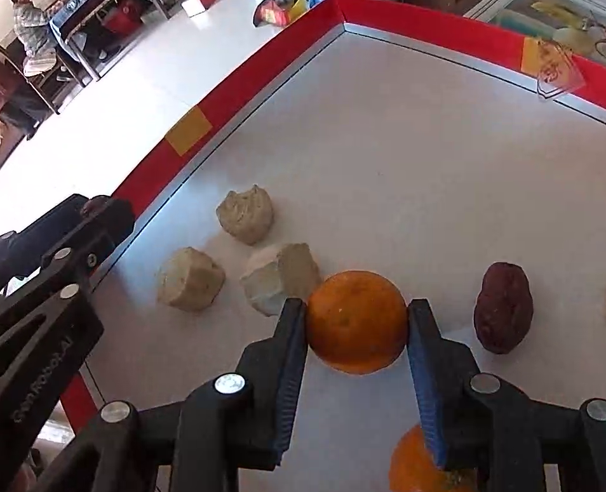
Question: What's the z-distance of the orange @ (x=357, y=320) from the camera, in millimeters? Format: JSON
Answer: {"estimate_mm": 110}

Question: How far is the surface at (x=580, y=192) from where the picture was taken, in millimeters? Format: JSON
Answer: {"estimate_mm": 124}

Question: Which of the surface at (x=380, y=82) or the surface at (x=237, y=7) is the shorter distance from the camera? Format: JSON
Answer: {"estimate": "surface at (x=380, y=82)"}

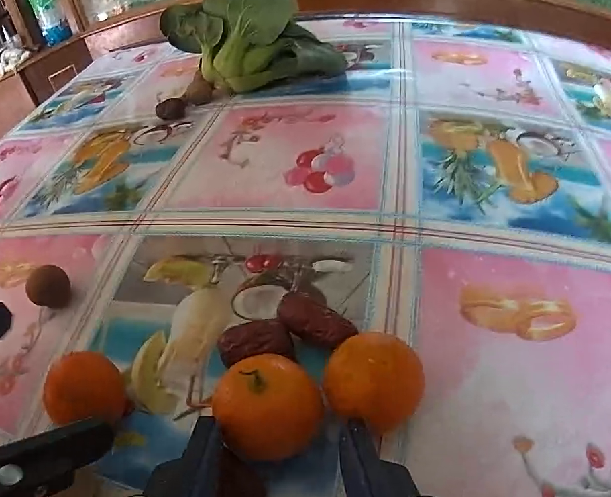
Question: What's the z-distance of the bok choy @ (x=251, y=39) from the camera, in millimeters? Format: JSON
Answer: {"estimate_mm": 309}

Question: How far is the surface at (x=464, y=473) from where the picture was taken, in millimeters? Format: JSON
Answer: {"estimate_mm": 115}

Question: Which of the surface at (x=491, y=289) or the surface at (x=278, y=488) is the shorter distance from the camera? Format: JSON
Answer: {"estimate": "surface at (x=278, y=488)"}

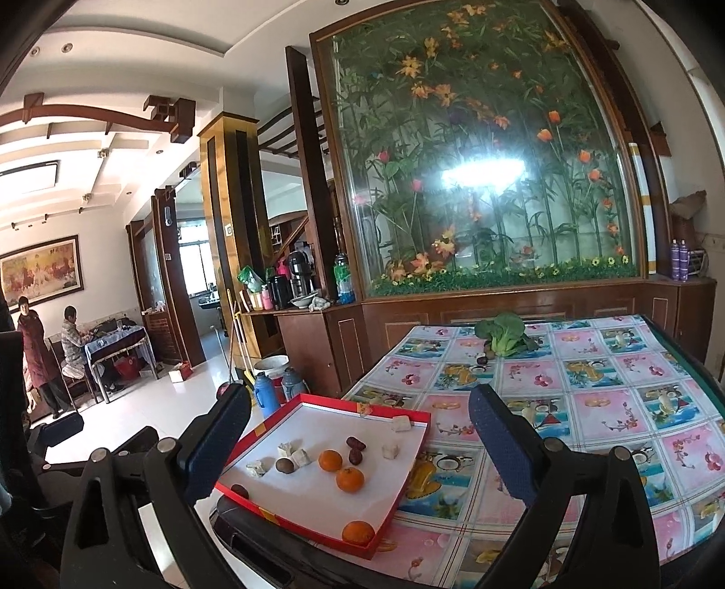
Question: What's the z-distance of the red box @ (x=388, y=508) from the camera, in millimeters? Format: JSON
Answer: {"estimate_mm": 262}

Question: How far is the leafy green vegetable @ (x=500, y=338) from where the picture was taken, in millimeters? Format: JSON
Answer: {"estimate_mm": 597}

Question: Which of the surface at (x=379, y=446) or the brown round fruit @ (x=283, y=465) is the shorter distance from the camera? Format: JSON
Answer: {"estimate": "brown round fruit @ (x=283, y=465)"}

